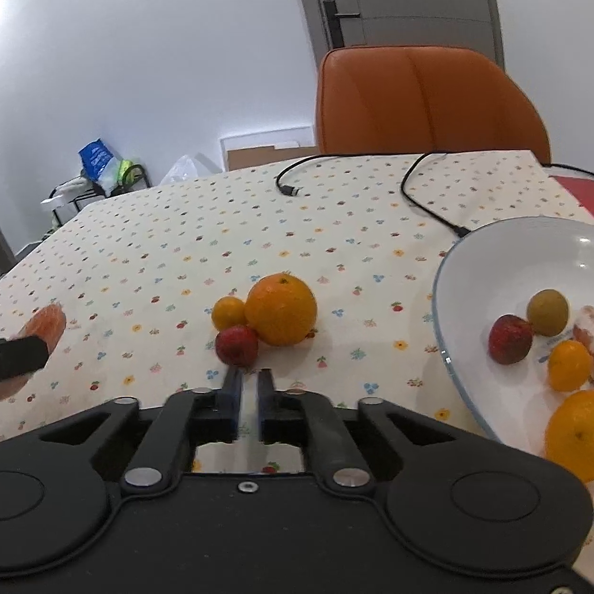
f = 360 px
Measured across, the orange located at (281, 307) comes to 3.9 cm.
From where the picture was taken, the small red fruit located at (511, 335) is about 13.6 cm away.
Seen from the camera, the orange located at (281, 307) lies at a depth of 18.9 cm.
Measured from the camera, the white bowl is 17.3 cm away.
